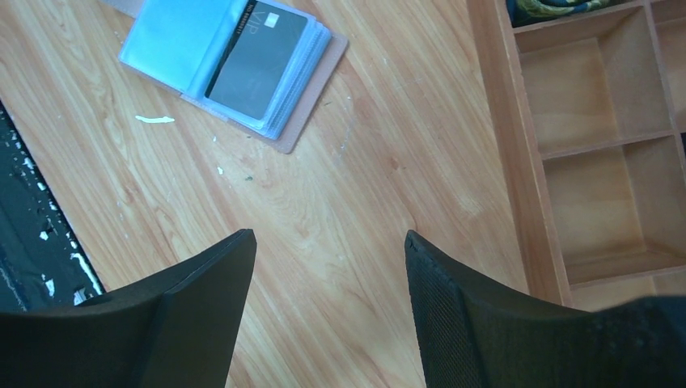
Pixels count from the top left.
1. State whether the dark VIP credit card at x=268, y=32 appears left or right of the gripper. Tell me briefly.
To grasp the dark VIP credit card at x=268, y=32, the jaws have to slide left.
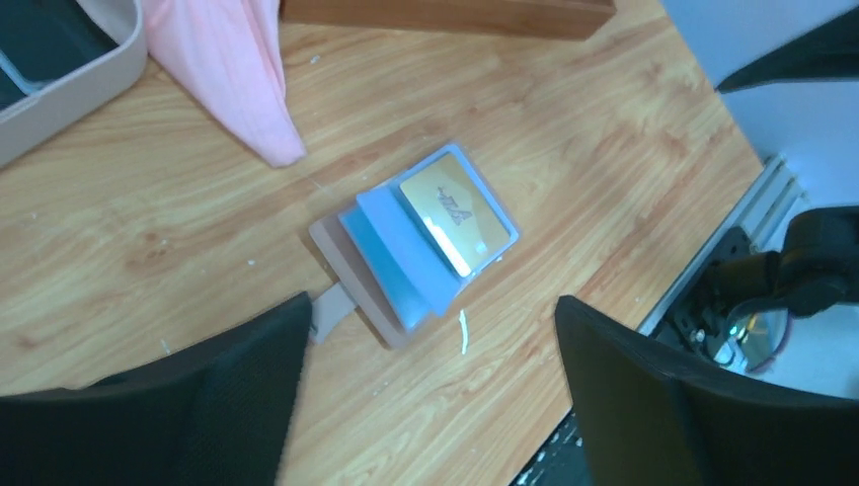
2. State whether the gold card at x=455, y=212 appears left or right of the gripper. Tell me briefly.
To grasp the gold card at x=455, y=212, the jaws have to slide right.
